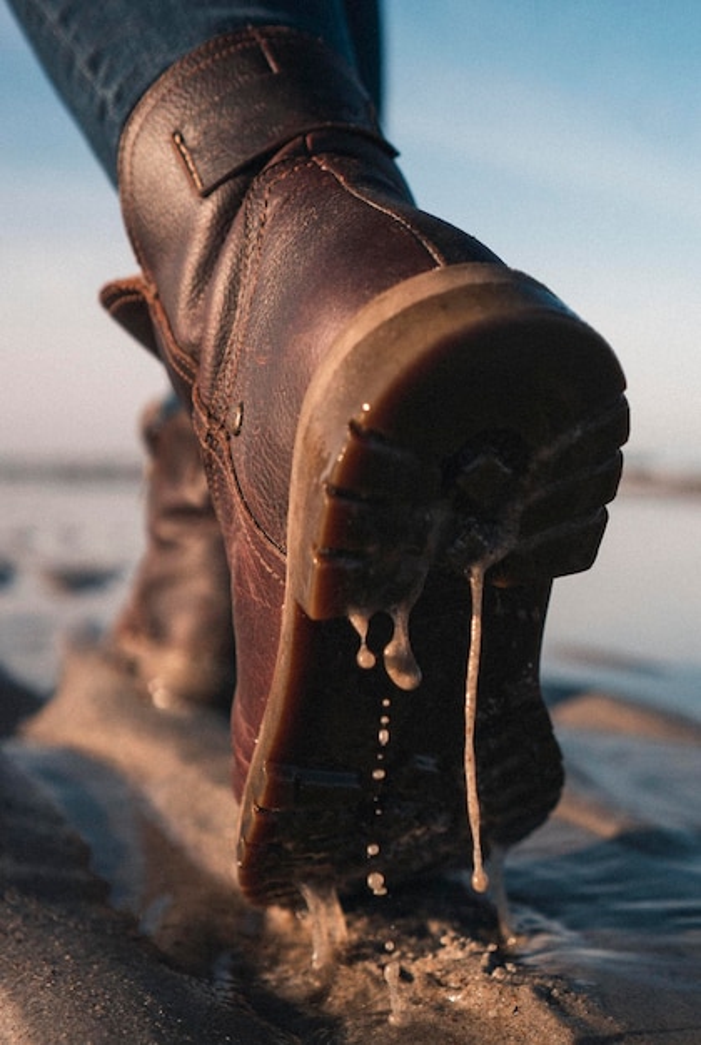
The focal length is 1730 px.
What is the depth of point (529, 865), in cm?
57.8
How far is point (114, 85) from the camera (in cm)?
49.9
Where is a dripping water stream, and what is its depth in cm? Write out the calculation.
Position in the image: (469, 726)
Edge pixels: (476, 563), (476, 890)
Span in the image = 890 - 563 = 327 px
Actual span: about 8.0 cm
Distance from the camera = focal length * actual span / span in the image = 1730 * 8.0 / 327 = 42.3 cm
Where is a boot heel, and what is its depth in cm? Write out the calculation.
Position in the image: (453, 443)
Edge pixels: (292, 583), (586, 326)
Span in the image = sqrt((586 - 292)^2 + (583 - 326)^2) = 390 px
Actual span: about 8.9 cm
Distance from the camera = focal length * actual span / span in the image = 1730 * 8.9 / 390 = 39.5 cm
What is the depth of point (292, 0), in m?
0.501
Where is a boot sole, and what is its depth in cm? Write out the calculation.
Position in the image: (399, 545)
Edge pixels: (344, 890), (504, 269)
Span in the image = sqrt((504 - 344)^2 + (890 - 269)^2) = 641 px
Actual span: about 15.1 cm
Distance from the camera = focal length * actual span / span in the image = 1730 * 15.1 / 641 = 40.8 cm
